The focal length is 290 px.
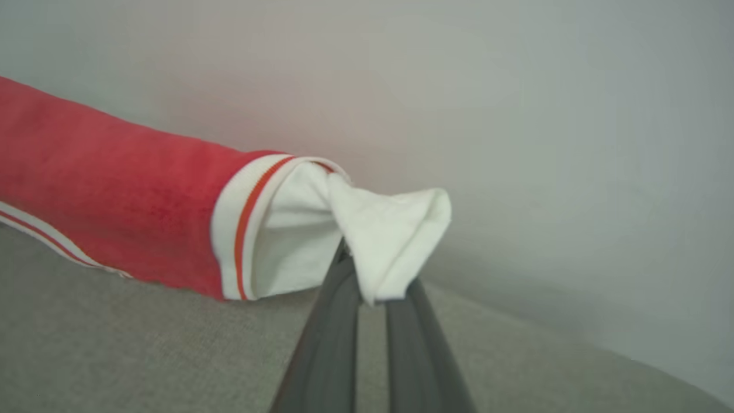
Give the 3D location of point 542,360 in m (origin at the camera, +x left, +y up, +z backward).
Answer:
(-0.136, -0.120, -0.217)

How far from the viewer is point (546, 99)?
0.223 m

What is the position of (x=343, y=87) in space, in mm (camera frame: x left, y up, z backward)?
(22, 111, -263)

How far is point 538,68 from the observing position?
0.210 m

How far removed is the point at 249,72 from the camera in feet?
0.911

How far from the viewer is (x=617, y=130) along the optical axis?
222 millimetres

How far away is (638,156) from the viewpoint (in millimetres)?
230

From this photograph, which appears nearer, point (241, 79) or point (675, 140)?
point (675, 140)

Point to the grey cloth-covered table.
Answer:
[112, 345]

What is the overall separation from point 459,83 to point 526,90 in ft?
0.173

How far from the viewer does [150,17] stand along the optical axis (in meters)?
0.267

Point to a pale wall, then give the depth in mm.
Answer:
[550, 112], 228 mm

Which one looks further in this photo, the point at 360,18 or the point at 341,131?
the point at 341,131

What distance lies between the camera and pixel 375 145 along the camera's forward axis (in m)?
0.295

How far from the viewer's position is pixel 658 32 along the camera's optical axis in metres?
0.174

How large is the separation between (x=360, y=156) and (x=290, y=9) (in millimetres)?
146

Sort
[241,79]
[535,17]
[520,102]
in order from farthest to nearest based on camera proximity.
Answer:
[241,79] → [520,102] → [535,17]

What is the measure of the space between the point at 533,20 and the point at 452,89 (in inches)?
2.81

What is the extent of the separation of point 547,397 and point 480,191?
0.183 meters
